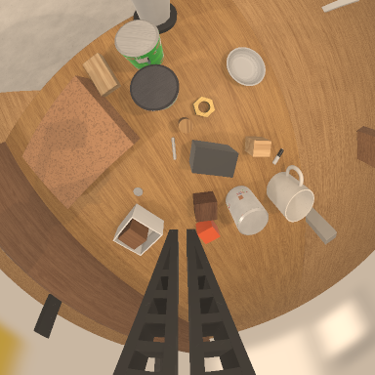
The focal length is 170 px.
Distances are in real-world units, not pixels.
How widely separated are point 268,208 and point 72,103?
1.808ft

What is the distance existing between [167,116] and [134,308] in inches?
28.80

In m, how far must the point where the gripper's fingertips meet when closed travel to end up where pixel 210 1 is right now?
0.458

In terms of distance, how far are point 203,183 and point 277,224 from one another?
0.973ft

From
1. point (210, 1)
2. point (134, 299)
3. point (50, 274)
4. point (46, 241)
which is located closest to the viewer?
point (210, 1)

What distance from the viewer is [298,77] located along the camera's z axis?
0.799m

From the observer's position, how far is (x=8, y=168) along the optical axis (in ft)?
1.027

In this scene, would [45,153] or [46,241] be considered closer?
[45,153]

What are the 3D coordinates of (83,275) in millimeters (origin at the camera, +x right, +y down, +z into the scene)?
(-349, 301, 449)

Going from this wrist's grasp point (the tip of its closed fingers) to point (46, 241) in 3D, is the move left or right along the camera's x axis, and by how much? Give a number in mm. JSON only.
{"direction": "left", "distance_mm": 425}

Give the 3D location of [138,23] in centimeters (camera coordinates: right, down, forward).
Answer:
(-6.6, -23.2, 15.5)

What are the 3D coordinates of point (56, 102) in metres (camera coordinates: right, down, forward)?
(-0.259, -0.171, 0.238)

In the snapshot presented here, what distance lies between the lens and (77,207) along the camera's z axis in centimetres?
42.0

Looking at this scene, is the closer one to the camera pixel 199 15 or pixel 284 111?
pixel 199 15

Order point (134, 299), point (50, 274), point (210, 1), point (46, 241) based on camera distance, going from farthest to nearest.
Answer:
point (134, 299), point (46, 241), point (50, 274), point (210, 1)

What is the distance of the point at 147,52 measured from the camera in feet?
0.595

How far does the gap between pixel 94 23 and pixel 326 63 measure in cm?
146.4

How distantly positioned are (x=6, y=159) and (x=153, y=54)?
537 millimetres

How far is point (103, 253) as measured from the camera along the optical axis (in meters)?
0.509

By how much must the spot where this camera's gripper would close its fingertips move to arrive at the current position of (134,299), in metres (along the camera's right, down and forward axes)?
(-0.225, 0.463, 0.524)

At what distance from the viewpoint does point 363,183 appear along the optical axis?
4.070 feet

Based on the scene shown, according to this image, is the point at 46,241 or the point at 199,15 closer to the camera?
the point at 199,15

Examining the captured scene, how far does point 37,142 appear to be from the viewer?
0.268m

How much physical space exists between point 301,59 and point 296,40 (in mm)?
140

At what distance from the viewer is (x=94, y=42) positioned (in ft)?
0.781

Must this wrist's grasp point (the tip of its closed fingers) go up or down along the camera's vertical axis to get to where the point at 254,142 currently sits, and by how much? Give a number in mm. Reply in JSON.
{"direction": "up", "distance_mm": 121}

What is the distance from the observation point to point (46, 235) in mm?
385
